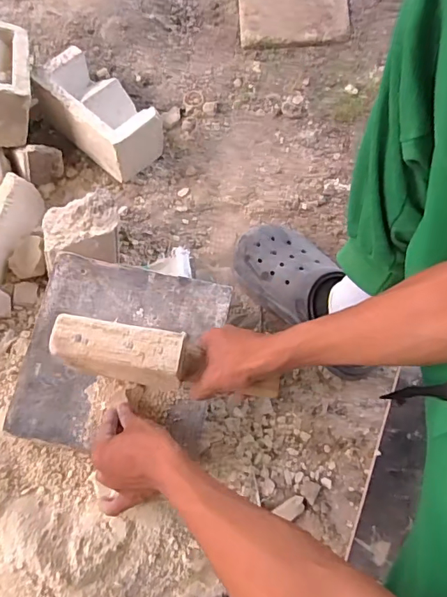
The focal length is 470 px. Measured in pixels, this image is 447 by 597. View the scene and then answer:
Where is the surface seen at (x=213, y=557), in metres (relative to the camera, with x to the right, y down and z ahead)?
(-0.008, 0.198, 0.362)

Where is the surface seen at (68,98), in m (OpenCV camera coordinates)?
(-0.241, -0.311, 0.735)

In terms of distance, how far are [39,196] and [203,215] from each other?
259 mm

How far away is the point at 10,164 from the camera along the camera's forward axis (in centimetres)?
77.6

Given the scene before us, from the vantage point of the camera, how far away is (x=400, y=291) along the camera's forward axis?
1.336 ft

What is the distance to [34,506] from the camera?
0.557 metres

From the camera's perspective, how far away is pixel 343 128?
2.726 feet

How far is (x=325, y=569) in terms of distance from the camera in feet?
1.001

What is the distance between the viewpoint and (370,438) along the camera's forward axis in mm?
651

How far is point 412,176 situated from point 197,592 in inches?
20.33

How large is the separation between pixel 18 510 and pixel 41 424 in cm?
9.8

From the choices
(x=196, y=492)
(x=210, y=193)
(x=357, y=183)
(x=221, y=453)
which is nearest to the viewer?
(x=196, y=492)

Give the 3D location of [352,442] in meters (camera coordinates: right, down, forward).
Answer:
(0.177, 0.198, 0.650)

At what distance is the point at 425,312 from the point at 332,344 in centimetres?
9.0

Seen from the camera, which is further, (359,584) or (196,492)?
(196,492)

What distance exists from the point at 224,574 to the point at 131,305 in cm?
36.8

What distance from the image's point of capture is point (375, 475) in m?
0.527

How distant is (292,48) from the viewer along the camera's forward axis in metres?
0.865

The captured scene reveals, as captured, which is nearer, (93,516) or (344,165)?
(93,516)

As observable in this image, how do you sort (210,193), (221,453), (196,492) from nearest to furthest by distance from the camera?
(196,492)
(221,453)
(210,193)

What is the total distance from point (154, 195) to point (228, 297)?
25.8 centimetres

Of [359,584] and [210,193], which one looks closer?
[359,584]

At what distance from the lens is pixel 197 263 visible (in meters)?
0.742
